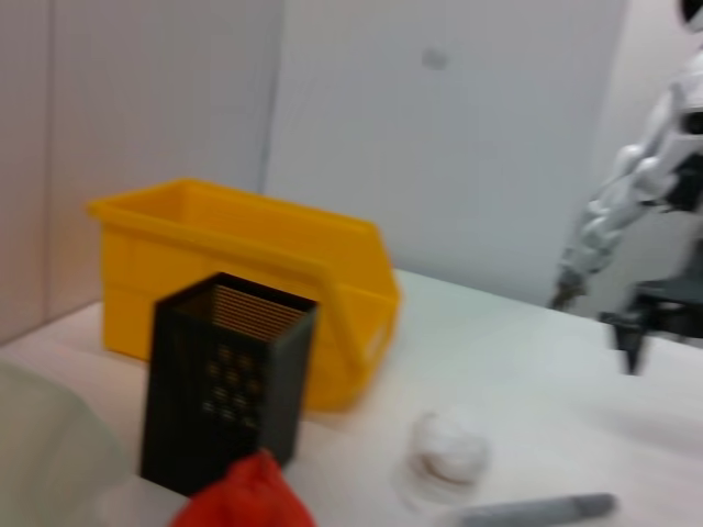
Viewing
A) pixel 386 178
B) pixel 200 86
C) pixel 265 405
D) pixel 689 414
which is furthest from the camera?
pixel 386 178

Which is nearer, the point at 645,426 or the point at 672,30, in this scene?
the point at 645,426

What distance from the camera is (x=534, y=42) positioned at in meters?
0.78

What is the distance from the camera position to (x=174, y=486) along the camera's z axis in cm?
38.4

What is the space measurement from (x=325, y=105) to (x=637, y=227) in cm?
189.4

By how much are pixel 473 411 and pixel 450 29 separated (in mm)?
474

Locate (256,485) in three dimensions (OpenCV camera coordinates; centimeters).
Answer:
(-3.7, 9.4, 28.8)

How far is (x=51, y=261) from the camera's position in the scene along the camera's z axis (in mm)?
537

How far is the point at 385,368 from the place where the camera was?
1.899 ft

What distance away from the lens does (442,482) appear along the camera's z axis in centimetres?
43.5

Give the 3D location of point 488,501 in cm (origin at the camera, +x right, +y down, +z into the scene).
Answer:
(9.1, 14.8, 42.5)

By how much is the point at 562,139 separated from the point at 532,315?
8.35 inches

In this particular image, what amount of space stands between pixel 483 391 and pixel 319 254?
18.2 centimetres

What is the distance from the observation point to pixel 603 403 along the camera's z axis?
23.10 inches

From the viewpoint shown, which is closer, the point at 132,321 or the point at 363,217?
the point at 132,321

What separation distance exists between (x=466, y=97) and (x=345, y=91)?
0.495 ft

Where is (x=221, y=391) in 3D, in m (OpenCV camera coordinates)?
(-0.065, 0.066, 0.355)

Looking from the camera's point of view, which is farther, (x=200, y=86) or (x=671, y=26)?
(x=671, y=26)

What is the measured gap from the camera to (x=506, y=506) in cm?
41.1

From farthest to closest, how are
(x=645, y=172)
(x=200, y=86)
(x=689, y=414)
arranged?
1. (x=645, y=172)
2. (x=200, y=86)
3. (x=689, y=414)

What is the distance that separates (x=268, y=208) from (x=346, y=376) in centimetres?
18.7

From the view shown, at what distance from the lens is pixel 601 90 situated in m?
0.77

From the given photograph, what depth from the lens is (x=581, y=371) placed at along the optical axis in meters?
0.65
